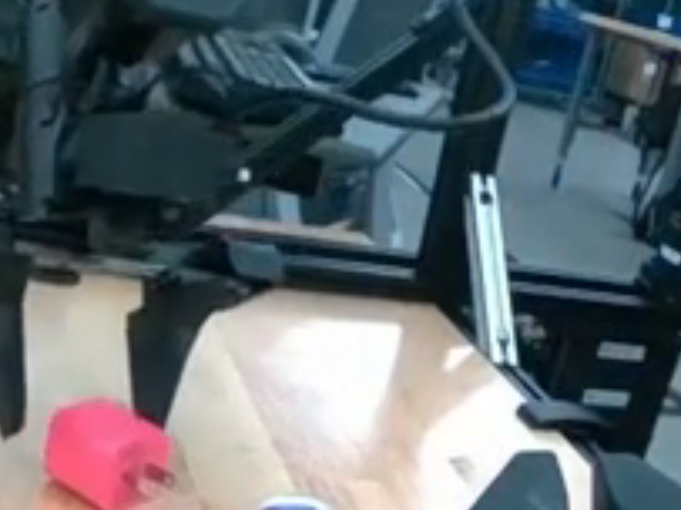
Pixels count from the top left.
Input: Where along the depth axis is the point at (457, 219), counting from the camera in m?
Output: Its depth is about 0.812 m.
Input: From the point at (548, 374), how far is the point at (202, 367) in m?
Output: My estimate is 0.345 m.
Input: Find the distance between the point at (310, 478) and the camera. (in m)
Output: Somewhere near 0.529 m.
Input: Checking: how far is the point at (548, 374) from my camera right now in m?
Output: The point at (548, 374) sits about 0.869 m away.
